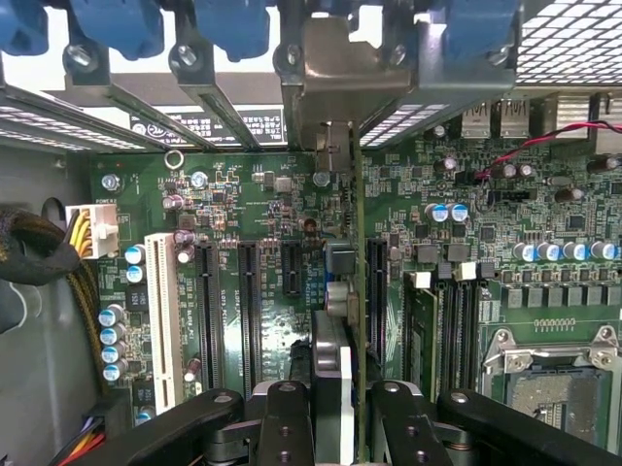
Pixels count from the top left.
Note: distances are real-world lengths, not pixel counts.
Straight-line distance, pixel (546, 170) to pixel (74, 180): 9.0 in.
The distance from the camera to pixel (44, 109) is 3.7 in.
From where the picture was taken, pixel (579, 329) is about 7.8 in away.
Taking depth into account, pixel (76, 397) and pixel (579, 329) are 9.9 in apart.
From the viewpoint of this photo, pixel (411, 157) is 7.3 in away.
